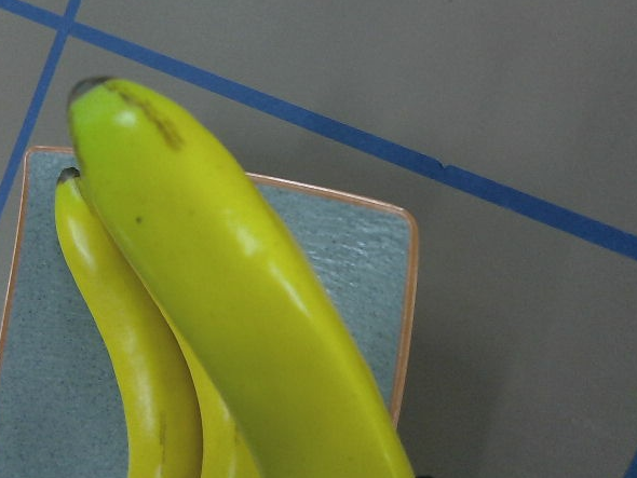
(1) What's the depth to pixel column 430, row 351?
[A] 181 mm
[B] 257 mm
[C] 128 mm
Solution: [B]
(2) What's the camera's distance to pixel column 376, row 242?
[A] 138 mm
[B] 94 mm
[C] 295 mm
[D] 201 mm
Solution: [D]
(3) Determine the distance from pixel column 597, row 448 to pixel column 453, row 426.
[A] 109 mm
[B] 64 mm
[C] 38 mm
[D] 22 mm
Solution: [B]
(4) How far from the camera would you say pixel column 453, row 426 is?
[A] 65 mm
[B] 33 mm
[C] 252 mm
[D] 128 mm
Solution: [C]
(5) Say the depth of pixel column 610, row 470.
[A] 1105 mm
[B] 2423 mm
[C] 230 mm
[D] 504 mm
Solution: [C]
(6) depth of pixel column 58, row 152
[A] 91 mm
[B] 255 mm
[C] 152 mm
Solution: [B]
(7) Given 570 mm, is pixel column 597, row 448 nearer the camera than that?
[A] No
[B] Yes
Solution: [B]
